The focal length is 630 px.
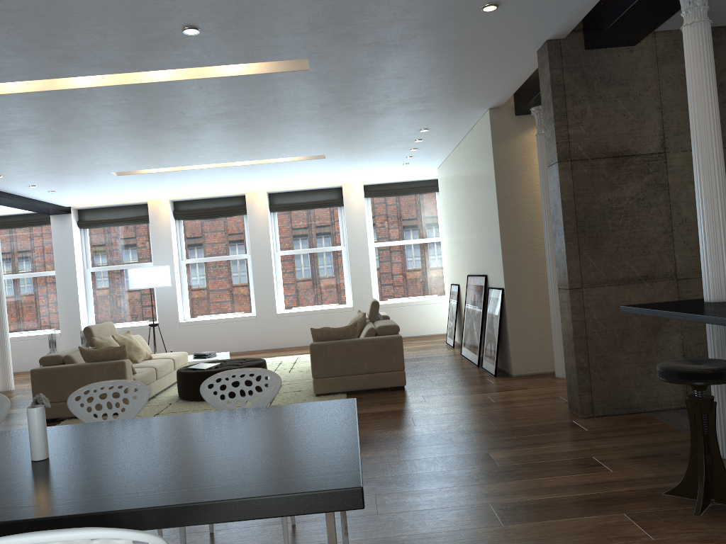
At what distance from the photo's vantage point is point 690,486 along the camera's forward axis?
320 cm

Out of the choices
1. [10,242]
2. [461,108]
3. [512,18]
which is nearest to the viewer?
[512,18]

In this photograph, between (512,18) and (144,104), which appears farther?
(144,104)

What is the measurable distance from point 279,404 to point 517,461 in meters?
3.06

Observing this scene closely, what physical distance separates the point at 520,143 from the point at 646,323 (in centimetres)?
280

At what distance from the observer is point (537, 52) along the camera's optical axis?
17.0 feet

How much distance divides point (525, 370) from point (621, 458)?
10.1 feet

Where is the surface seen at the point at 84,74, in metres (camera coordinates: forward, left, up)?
(4.80, 2.13, 1.51)

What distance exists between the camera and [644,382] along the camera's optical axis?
496cm

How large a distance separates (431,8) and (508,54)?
1307mm

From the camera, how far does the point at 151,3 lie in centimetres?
373

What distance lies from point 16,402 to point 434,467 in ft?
21.4

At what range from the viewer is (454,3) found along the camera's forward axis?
13.5 ft

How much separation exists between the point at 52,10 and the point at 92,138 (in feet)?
10.7

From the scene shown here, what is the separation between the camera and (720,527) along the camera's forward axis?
285 centimetres

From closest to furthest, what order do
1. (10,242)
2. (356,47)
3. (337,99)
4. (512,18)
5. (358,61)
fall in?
(512,18), (356,47), (358,61), (337,99), (10,242)

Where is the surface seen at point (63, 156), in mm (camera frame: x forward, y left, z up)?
(7529, 3587, 1380)

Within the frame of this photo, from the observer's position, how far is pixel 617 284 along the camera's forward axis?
16.3 feet

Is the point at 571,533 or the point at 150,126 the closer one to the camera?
the point at 571,533

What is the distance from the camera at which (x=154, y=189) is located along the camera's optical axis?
34.5ft

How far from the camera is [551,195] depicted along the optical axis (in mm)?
5157

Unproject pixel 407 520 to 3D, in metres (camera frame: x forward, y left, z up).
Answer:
(3.24, -0.23, -1.28)
